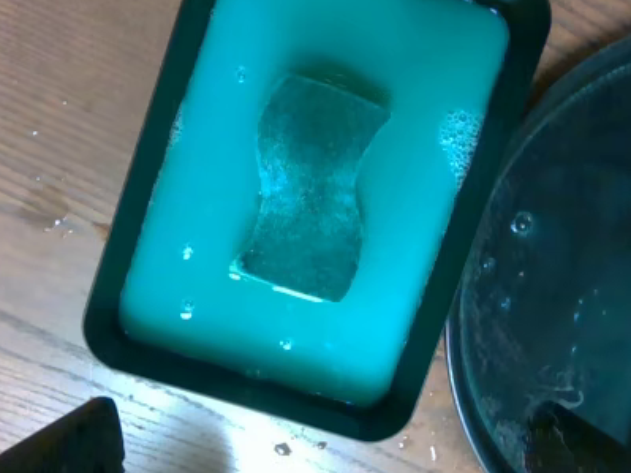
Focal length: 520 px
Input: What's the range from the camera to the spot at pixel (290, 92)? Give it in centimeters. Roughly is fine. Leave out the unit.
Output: 28
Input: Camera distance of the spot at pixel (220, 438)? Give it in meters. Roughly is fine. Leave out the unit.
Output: 0.32
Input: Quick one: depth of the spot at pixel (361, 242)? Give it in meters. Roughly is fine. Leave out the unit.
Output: 0.29
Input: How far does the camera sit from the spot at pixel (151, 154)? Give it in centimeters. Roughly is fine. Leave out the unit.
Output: 28
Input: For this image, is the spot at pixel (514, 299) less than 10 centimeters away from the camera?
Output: no
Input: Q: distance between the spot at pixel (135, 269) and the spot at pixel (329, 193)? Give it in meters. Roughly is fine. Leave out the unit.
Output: 0.12
